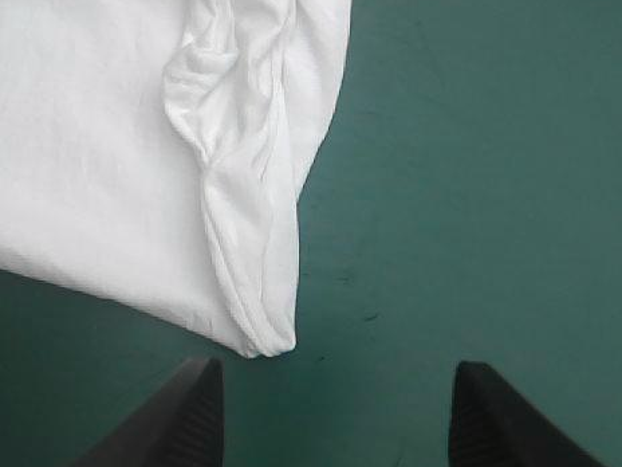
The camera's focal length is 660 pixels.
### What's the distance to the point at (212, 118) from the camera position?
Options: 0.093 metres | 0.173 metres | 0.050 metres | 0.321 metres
0.321 metres

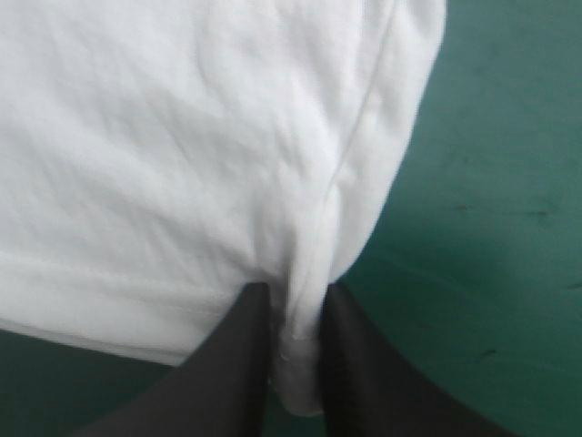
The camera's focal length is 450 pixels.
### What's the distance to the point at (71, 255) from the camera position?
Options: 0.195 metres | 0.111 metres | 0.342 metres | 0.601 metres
0.111 metres

